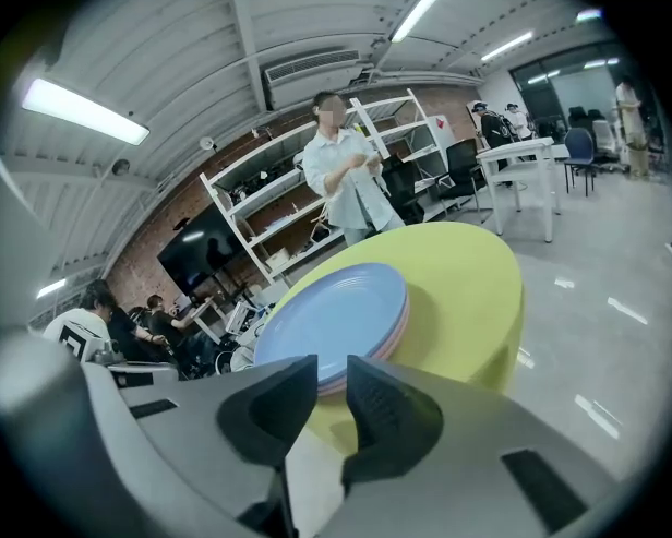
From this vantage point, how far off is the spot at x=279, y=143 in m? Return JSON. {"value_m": 1.56}
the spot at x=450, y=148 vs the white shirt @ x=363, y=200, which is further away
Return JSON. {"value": "spot at x=450, y=148"}
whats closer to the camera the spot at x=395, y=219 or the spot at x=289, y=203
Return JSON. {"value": "spot at x=395, y=219"}
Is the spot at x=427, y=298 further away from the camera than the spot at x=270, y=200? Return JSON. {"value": false}
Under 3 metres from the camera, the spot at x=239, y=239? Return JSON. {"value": true}
